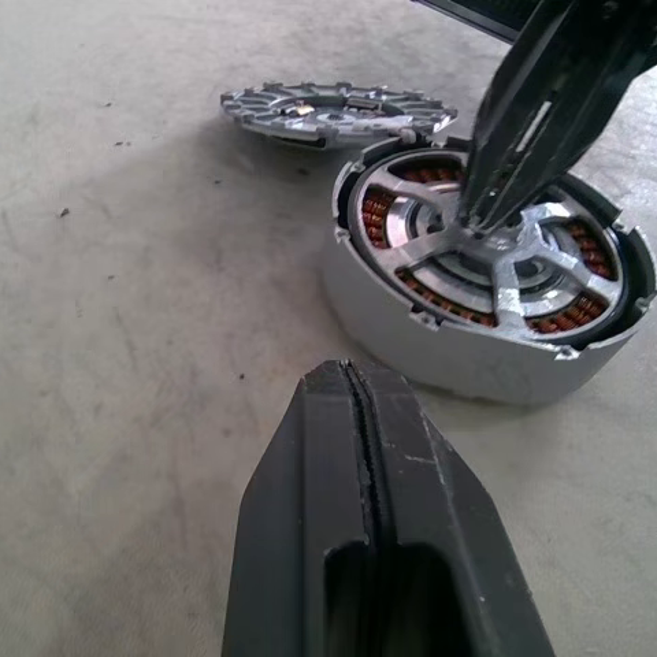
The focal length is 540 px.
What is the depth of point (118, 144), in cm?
19.2
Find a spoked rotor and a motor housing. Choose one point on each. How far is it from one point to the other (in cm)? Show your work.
Spoked rotor: pixel (336, 111), depth ≈ 20.3 cm
Motor housing: pixel (486, 281), depth ≈ 14.3 cm
Difference in the image plane ≈ 7.9 cm
Depth difference = 20.3 − 14.3 = 6.0 cm
Total distance = √(difference in the image plane² + depth difference²) = √(7.9² + 6.0²) = 9.9 cm
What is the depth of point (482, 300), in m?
0.14
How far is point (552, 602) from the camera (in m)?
0.10
